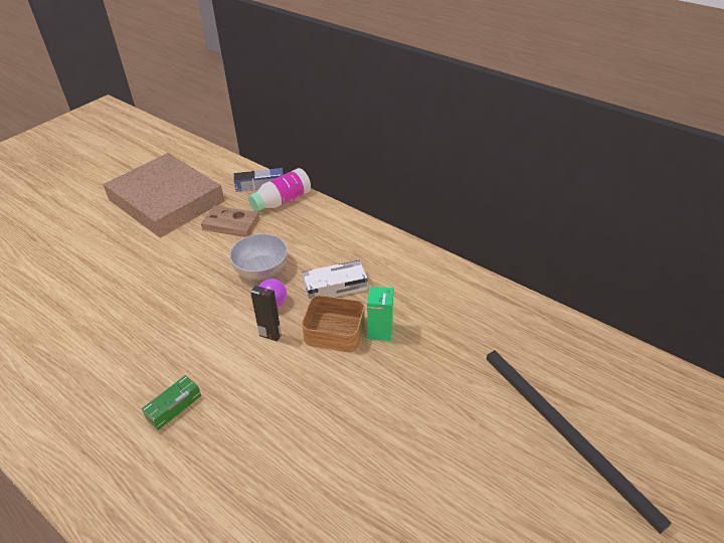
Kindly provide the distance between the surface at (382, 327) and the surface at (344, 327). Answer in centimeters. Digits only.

6.3

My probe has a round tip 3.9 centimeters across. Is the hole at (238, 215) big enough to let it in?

no

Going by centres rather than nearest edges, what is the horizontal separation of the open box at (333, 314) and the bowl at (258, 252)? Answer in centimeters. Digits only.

17.1

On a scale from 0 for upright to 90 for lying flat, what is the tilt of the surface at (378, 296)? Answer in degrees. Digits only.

90

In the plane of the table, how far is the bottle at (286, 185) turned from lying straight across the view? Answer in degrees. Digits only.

40

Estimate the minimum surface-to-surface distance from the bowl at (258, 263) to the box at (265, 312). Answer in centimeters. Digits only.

8.0

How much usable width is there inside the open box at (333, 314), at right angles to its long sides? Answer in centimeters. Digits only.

6.2

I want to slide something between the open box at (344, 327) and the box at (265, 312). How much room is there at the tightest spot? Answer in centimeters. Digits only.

3.2

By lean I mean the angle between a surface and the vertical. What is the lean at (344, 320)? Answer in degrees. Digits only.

88

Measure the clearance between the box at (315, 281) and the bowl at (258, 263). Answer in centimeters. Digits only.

3.2

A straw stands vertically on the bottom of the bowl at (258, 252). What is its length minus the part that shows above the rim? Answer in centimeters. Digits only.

3.2

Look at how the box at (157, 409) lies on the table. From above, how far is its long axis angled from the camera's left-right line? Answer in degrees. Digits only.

49

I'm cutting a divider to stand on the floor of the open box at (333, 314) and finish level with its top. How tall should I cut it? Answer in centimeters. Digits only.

3.2

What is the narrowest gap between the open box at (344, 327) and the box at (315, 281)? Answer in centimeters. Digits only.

2.1

